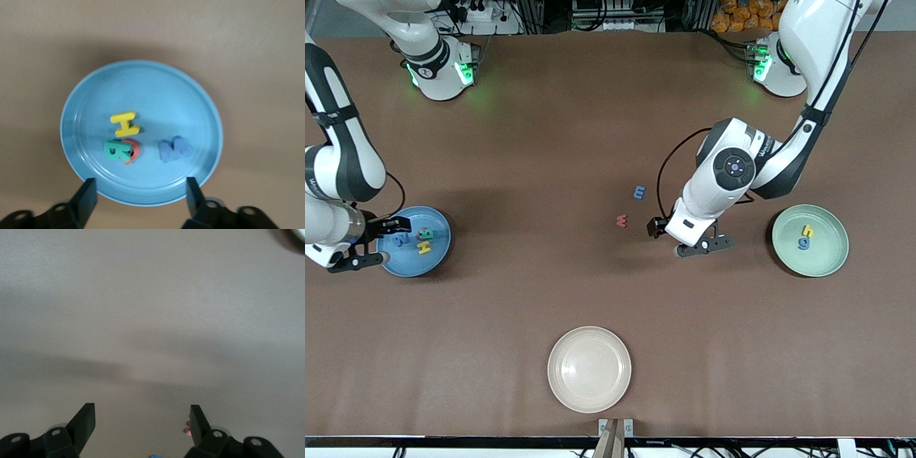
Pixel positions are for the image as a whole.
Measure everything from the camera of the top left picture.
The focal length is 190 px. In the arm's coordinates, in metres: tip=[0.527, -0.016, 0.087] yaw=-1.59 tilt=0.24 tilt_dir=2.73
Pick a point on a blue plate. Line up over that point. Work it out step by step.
Blue plate: at (143, 81)
Going straight down, the gripper lands at: (150, 139)
Error right in the picture ~ -0.005 m
Error up in the picture ~ 0.077 m
Picture right, in the arm's axes = (cos(yaw), sin(yaw)) = (cos(-1.59), sin(-1.59)) = (-0.019, -1.000)
Picture up, in the arm's axes = (-sin(yaw), cos(yaw)) = (1.000, -0.019)
Move = error right * picture right + error up * picture up = -0.005 * (-0.019, -1.000) + 0.077 * (1.000, -0.019) = (0.077, 0.004) m
Target = tip + move = (0.527, -0.016) + (0.077, 0.004) = (0.604, -0.012) m
Length of the move = sqrt(0.077**2 + 0.004**2) = 0.077 m
Lined up already (within 0.02 m)? 0.077 >= 0.02, so no
